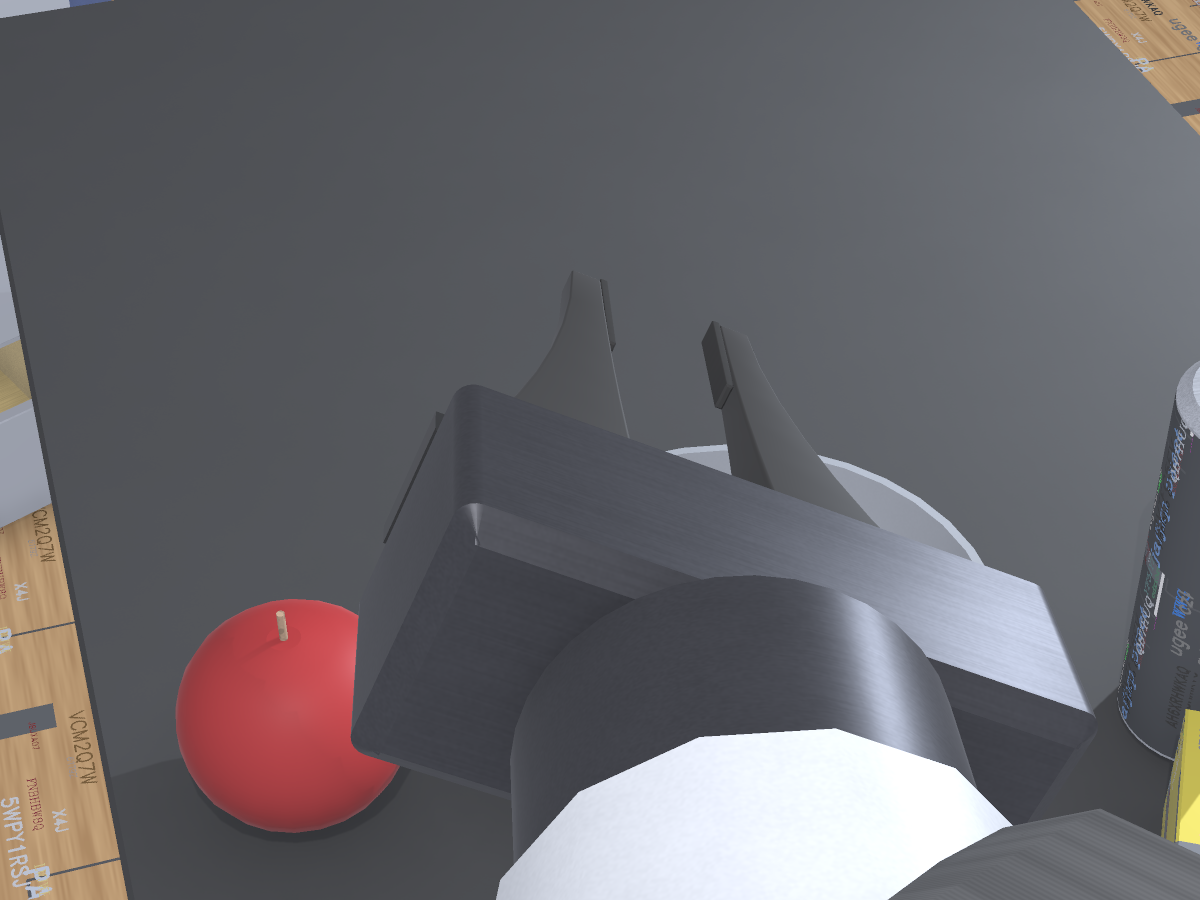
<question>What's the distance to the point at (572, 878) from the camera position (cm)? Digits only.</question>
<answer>25.5</answer>
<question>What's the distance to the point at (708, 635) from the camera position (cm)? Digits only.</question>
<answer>28.8</answer>
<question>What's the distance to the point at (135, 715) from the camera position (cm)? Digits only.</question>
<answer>75.0</answer>
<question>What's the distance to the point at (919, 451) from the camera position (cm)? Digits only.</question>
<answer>84.6</answer>
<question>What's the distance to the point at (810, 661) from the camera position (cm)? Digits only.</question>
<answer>28.3</answer>
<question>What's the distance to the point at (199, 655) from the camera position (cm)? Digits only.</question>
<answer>69.2</answer>
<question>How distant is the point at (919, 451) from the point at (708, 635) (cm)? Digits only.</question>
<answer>56.8</answer>
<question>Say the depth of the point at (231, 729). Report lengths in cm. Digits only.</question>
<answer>67.2</answer>
